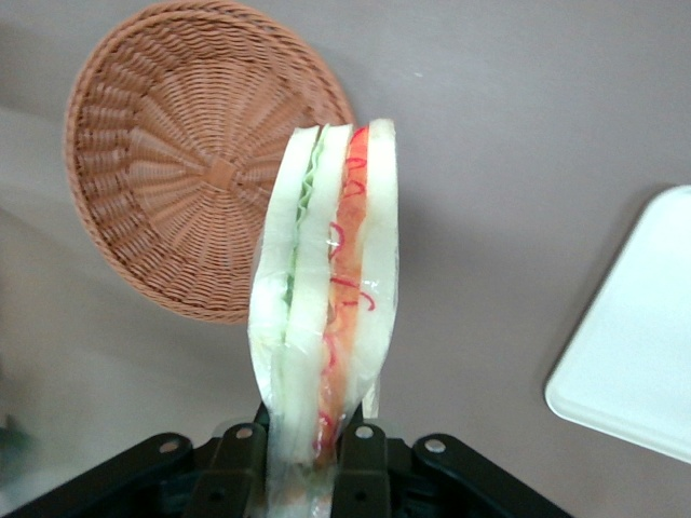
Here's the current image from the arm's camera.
**Question:** Let me check the distance from the basket seen at (185, 162) to the sandwich seen at (324, 291). Spell it out.
**Answer:** three hundred fifty-seven millimetres

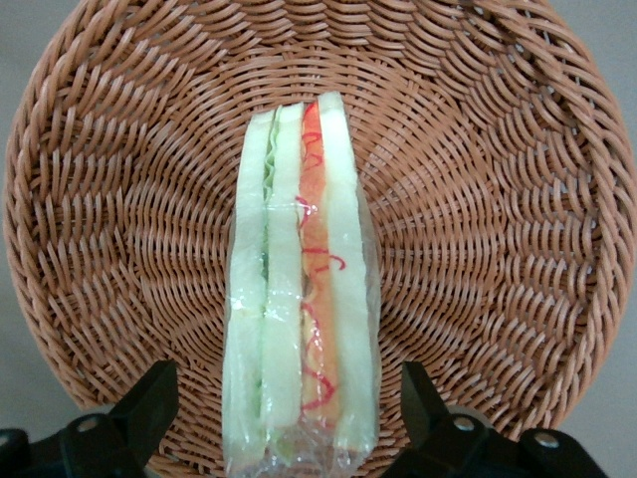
**Question:** Let me check the distance from the sandwich seen at (299, 298) to point (42, 17). Spell it out.
**Answer:** two hundred twenty-three millimetres

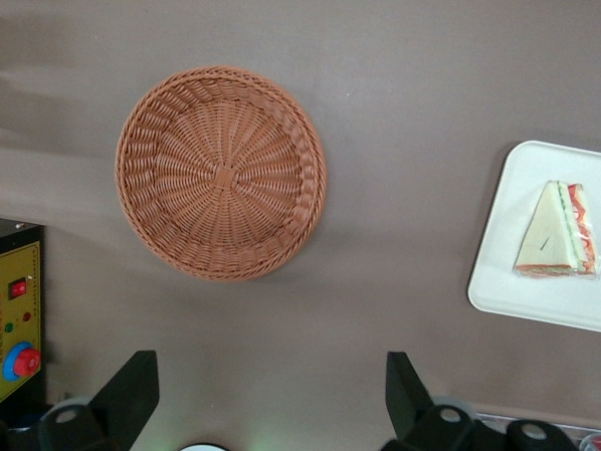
**Question:** Let me check the distance from the reddish-brown wicker basket seen at (222, 172) to point (296, 148). Spell it out.
**Answer:** one hundred sixteen millimetres

